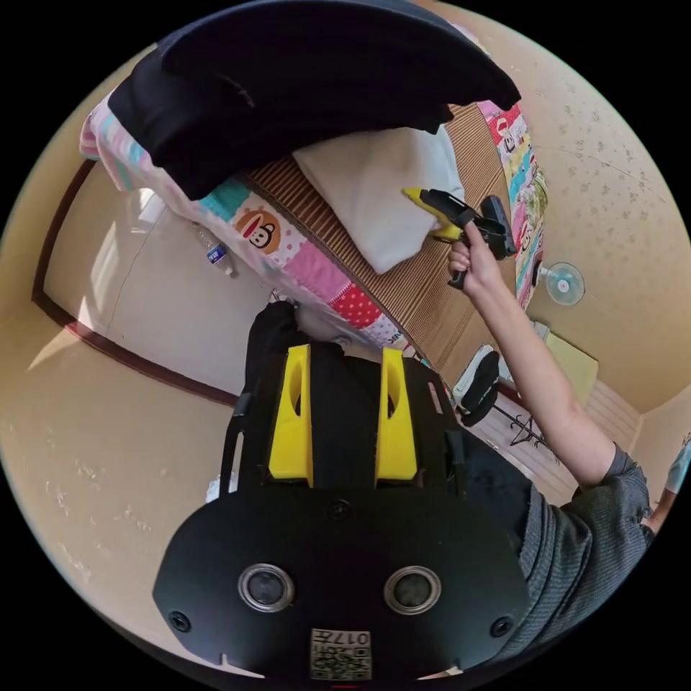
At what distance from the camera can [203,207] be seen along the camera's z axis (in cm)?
24.7

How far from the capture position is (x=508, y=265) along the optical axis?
2.927ft

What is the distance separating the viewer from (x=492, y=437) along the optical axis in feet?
7.943

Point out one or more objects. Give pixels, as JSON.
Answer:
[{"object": "patterned bedsheet", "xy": [302, 248]}, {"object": "shirt", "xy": [381, 194]}]
